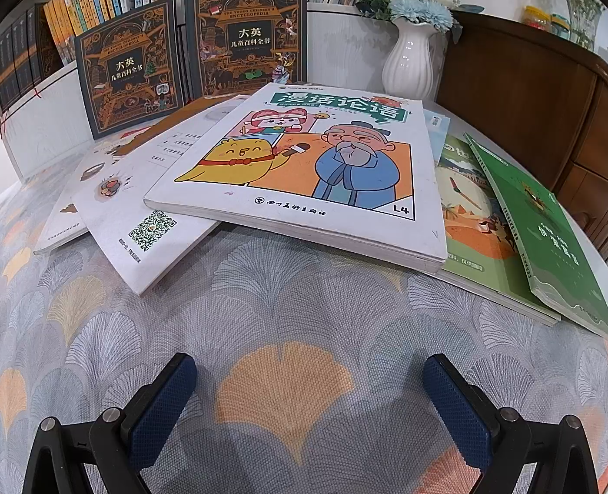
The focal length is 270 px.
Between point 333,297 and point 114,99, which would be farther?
point 114,99

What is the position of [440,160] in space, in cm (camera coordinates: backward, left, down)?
(-20.1, -11.6, -7.8)

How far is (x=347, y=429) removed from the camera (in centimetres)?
8.3

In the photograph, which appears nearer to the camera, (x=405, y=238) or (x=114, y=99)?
(x=405, y=238)

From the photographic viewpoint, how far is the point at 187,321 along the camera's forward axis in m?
0.115

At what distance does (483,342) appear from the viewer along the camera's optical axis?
104mm

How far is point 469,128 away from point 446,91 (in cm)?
13.9

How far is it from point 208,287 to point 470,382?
0.135 metres

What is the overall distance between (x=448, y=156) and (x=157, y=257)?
9.49 inches

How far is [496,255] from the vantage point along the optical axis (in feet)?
0.434

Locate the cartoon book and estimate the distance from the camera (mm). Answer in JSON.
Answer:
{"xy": [306, 163], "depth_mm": 152}

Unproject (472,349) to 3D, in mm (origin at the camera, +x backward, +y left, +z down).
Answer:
(-102, -81, 47)

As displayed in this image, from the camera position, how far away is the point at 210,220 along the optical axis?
0.444ft

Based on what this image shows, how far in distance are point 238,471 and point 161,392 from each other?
0.042 m

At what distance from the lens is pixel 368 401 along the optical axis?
9.0cm

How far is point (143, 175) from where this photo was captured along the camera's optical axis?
0.567 ft

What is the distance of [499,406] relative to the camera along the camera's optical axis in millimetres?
81

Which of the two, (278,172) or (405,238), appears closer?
(405,238)
